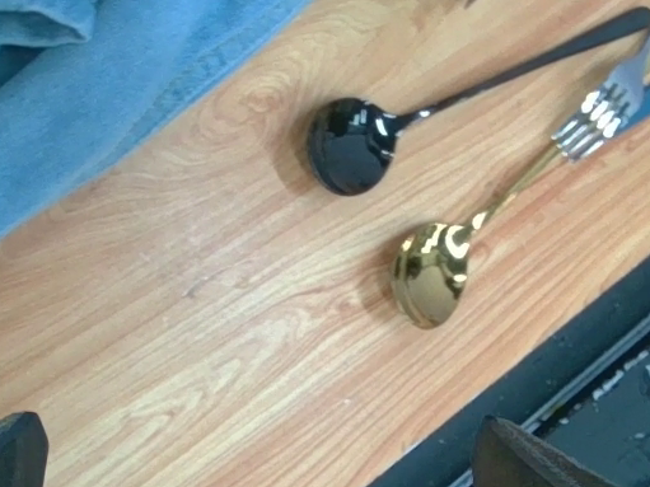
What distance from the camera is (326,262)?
1.169 feet

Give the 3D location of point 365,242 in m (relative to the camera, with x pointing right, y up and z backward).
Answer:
(0.017, 0.000, -0.365)

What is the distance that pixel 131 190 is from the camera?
1.051ft

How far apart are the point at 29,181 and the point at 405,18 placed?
183mm

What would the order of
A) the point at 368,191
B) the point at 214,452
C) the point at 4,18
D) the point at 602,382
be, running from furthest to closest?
the point at 602,382 > the point at 368,191 > the point at 214,452 > the point at 4,18

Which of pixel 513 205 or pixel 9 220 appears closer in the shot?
pixel 9 220

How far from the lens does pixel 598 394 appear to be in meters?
0.421

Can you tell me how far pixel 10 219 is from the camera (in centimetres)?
27.9

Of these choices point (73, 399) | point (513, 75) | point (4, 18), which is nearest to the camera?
point (4, 18)

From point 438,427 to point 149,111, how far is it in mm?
195

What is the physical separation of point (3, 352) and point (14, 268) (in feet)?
0.104

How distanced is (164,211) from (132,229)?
0.048ft

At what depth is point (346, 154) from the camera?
13.15 inches

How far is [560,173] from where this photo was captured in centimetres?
41.2

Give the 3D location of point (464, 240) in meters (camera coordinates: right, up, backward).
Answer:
(0.062, 0.000, -0.380)

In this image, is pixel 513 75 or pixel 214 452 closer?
pixel 214 452

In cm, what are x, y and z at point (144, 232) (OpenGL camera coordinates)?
(-7.1, 0.4, -32.2)

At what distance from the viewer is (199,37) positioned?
313mm

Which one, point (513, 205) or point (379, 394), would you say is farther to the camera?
point (513, 205)

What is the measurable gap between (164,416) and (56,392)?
0.145 ft

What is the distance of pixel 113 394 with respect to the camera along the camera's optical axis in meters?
0.315

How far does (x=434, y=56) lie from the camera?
381mm

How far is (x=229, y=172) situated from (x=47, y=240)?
0.256 feet
